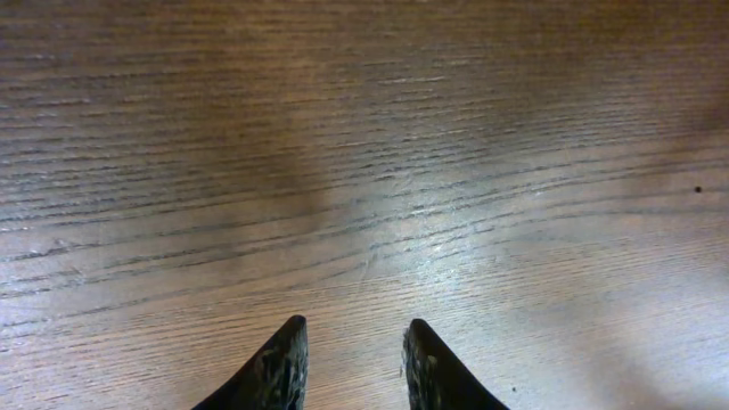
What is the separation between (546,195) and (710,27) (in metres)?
0.067

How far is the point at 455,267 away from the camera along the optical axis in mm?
132

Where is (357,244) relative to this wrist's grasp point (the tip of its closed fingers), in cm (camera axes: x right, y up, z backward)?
(-0.2, 2.2, -1.8)

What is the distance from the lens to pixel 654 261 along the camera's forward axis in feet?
0.565

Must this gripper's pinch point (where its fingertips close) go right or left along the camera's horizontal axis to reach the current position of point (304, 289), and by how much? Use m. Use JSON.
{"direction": "left", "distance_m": 0.018}

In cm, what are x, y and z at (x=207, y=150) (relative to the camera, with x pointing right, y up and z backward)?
(-3.7, 1.3, -8.6)

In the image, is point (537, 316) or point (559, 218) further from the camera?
point (537, 316)

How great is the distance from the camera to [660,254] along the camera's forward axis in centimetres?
17.0

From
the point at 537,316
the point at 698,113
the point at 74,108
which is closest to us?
the point at 74,108

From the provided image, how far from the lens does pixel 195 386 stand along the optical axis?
0.126 meters

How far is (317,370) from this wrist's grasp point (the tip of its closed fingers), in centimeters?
5.7

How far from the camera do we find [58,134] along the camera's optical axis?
7.5cm

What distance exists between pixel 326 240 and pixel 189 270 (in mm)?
38

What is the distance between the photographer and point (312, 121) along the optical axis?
0.294 ft

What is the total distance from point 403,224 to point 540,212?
53 millimetres

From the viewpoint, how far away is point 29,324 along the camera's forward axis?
0.313ft

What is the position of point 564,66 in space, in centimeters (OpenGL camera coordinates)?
(5.5, 3.9, -10.2)

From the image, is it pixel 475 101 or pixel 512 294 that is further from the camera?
pixel 512 294

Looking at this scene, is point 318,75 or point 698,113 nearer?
point 318,75

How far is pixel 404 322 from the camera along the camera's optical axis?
14.1 centimetres

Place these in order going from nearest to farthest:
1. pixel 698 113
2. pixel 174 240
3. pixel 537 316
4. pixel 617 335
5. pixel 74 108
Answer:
1. pixel 74 108
2. pixel 174 240
3. pixel 698 113
4. pixel 537 316
5. pixel 617 335

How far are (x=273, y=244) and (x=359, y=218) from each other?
26mm

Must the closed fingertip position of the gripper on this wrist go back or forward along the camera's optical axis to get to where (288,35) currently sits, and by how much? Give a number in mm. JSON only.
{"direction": "back", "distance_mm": 17}

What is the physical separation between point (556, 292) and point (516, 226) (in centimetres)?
5.3

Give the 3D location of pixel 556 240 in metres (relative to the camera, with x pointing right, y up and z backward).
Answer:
(0.074, -0.014, -0.142)

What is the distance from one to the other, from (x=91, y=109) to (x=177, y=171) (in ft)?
0.066

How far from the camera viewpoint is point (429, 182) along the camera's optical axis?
0.359 ft
